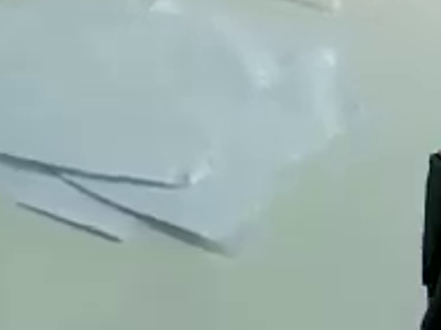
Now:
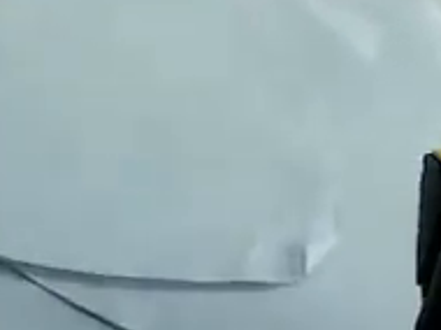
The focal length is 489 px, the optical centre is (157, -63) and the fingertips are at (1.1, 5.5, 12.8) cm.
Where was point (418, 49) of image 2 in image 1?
[302, 87]
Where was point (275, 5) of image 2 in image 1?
[213, 43]
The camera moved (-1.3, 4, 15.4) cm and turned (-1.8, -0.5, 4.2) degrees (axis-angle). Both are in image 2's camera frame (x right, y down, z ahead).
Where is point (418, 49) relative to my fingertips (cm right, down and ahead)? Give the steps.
In image 1: (302, 87)
Lens distortion: too large to triangulate
Depth ≈ 24.8 cm
Right of the camera ≈ 15.1 cm
Down from the camera ≈ 6.5 cm
From the fingertips = (right, down, depth) - fingertips = (15.1, 6.5, 24.8) - (1.1, 5.5, 12.8) = (14.0, 1.0, 12.0) cm
Is that point where the fingertips would close? no
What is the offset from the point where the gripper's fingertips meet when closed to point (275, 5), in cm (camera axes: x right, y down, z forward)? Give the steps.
In image 1: (213, 43)
Lens distortion: small
With the camera's turn undone = (213, 43) rotated by (1.8, 0.5, -4.2) degrees = (224, 23)
Shift in x = 224 - 275 = -51 px
Pixels from centre = 224 - 157 = 67 px
Depth = (focal length * move right - pixels from centre * move ahead) / shift = (489 * (-1.3) - 67 * 15.4) / (-51) = (-635.7 - 1031.8) / (-51) = -1667.5 / (-51) = 32.7 cm
Right of the camera ≈ 8.1 cm
Down from the camera ≈ 4.7 cm
From the fingertips = (right, down, depth) - fingertips = (8.1, 4.7, 32.7) - (1.1, 5.5, 12.8) = (7.0, -0.8, 19.9) cm
Is that point where the fingertips would close? no
